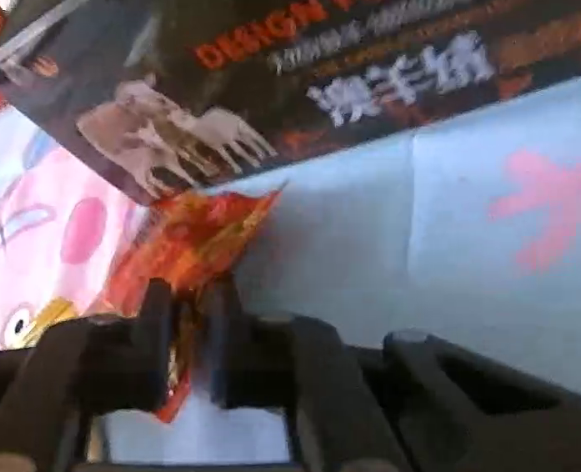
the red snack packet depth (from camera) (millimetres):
167
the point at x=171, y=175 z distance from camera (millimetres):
210
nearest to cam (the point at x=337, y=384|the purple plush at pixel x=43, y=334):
not in this picture
